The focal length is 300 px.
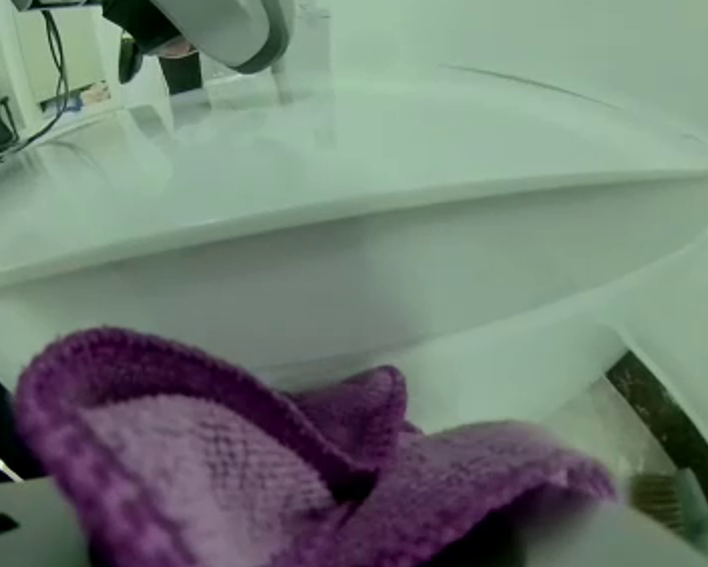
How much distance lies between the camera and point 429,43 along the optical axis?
842 mm

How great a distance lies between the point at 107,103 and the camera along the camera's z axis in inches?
73.36

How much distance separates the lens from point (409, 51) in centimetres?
93.6

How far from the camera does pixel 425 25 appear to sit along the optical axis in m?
0.82

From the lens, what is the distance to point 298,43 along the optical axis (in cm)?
88.3

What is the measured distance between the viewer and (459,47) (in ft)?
2.45

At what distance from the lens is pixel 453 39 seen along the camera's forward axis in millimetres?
753

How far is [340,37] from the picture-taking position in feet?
4.34
